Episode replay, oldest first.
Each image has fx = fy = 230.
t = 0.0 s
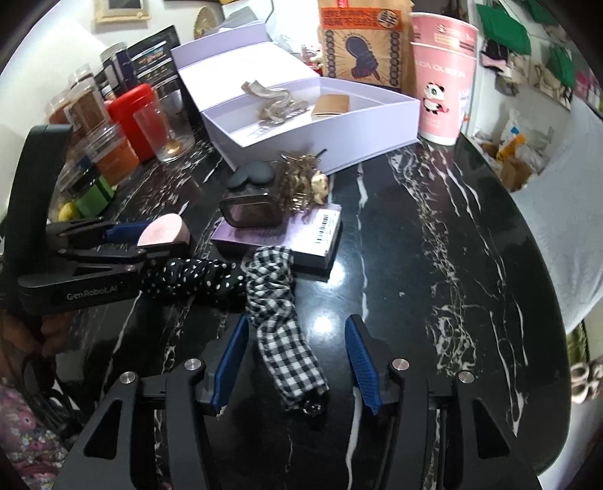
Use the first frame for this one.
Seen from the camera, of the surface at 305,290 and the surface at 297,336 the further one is the surface at 305,290.
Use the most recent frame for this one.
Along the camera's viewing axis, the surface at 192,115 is 42.6 cm out.
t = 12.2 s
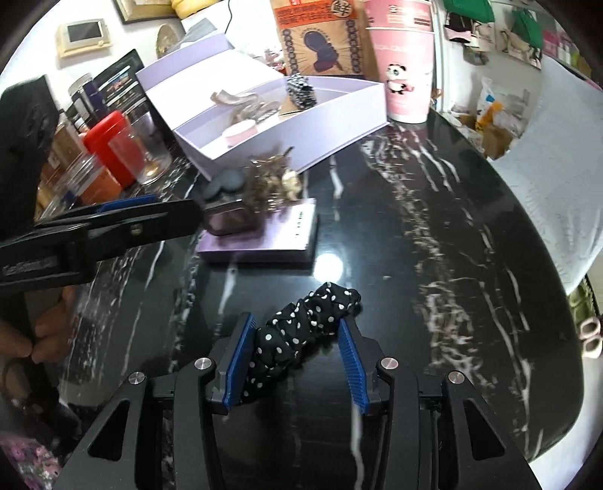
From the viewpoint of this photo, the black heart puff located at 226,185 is 15.0 cm away.
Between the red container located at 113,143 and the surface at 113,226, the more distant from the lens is the red container located at 113,143.
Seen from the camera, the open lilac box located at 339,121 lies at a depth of 20.8 cm.
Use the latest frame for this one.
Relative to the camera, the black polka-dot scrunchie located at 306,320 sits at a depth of 11.3 cm.
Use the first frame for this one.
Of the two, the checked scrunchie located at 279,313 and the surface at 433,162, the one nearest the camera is the checked scrunchie located at 279,313.
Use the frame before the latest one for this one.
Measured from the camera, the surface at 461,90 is 16.4 cm away.
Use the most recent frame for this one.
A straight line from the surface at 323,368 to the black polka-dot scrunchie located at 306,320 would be 3.1 cm long.
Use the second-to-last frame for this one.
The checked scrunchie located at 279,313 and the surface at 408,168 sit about 20.0 cm from each other.
